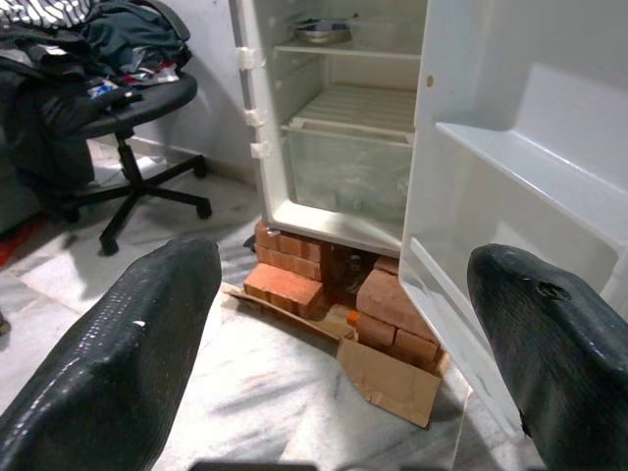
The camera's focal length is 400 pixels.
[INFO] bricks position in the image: (294, 280)
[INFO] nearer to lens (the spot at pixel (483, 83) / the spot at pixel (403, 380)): spot at pixel (483, 83)
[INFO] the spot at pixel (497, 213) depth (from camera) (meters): 0.542
